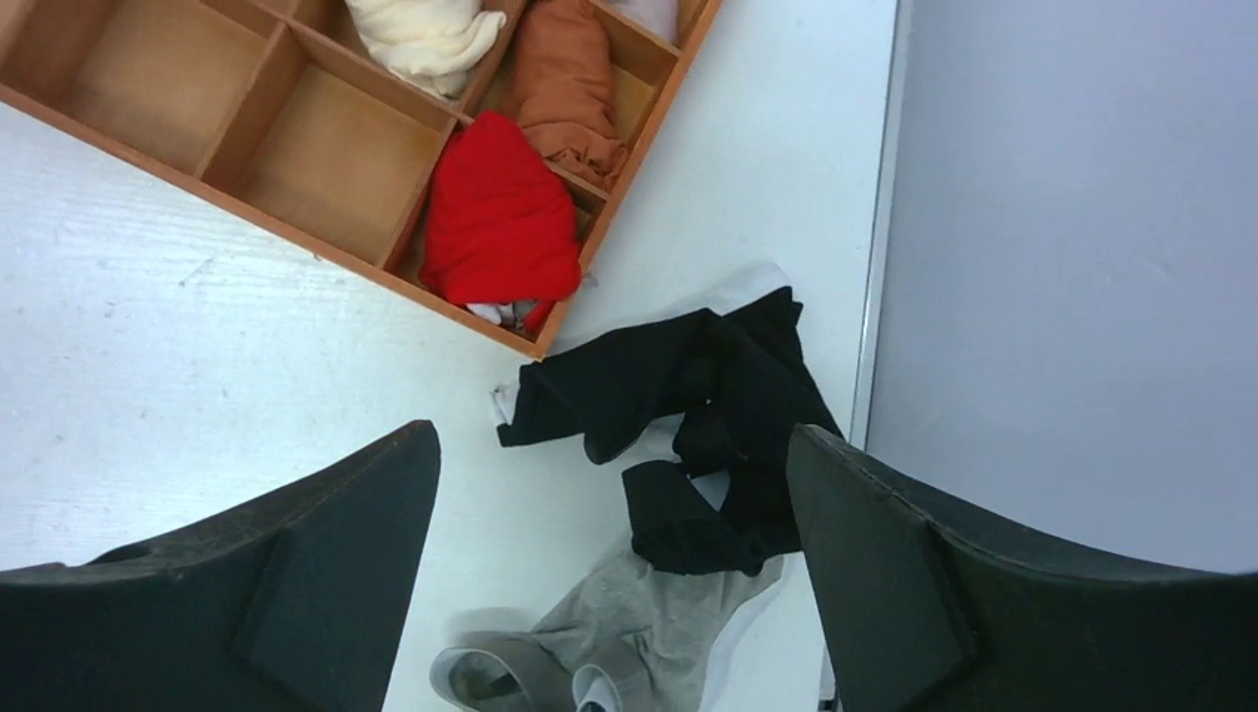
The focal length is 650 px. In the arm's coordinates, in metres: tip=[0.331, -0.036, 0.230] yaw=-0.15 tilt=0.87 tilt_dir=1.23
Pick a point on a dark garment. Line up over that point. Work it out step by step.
Dark garment: at (709, 367)
Where the gripper would land: (535, 382)
Gap right in the image ≈ 0.095 m
Gap up in the image ≈ 0.007 m
Image right, in the arm's axes = (cos(yaw), sin(yaw)) = (cos(-0.15), sin(-0.15)) = (0.989, -0.149)
Image up, in the arm's axes = (-sin(yaw), cos(yaw)) = (0.149, 0.989)
Move = gap right × image right + gap up × image up = 0.095 × (0.989, -0.149) + 0.007 × (0.149, 0.989) = (0.095, -0.007) m
New position = tip + move = (0.331, -0.036) + (0.095, -0.007) = (0.426, -0.043) m
Length of the move = √(0.095² + (-0.007)²) = 0.095 m
Already lined up (within 0.02 m)? 0.095 ≥ 0.02, so no
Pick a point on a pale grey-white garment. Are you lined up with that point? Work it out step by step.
Pale grey-white garment: at (657, 608)
Where the gripper would land: (535, 382)
Gap right in the image ≈ 0.061 m
Gap up in the image ≈ -0.117 m
Image right, in the arm's axes = (cos(yaw), sin(yaw)) = (cos(-0.15), sin(-0.15)) = (0.989, -0.149)
Image up, in the arm's axes = (-sin(yaw), cos(yaw)) = (0.149, 0.989)
Move = gap right × image right + gap up × image up = 0.061 × (0.989, -0.149) + (-0.117) × (0.149, 0.989) = (0.043, -0.125) m
New position = tip + move = (0.331, -0.036) + (0.043, -0.125) = (0.374, -0.161) m
Length of the move = √(0.043² + (-0.125)²) = 0.132 m
Lined up (within 0.02 m)? 0.132 ≥ 0.02, so no
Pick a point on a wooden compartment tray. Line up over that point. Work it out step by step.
Wooden compartment tray: at (285, 156)
Where the gripper would land: (535, 382)
Gap right in the image ≈ -0.127 m
Gap up in the image ≈ 0.117 m
Image right, in the arm's axes = (cos(yaw), sin(yaw)) = (cos(-0.15), sin(-0.15)) = (0.989, -0.149)
Image up, in the arm's axes = (-sin(yaw), cos(yaw)) = (0.149, 0.989)
Move = gap right × image right + gap up × image up = -0.127 × (0.989, -0.149) + 0.117 × (0.149, 0.989) = (-0.108, 0.135) m
New position = tip + move = (0.331, -0.036) + (-0.108, 0.135) = (0.223, 0.099) m
Length of the move = √((-0.108)² + 0.135²) = 0.173 m
Already lined up (within 0.02 m)? 0.173 ≥ 0.02, so no
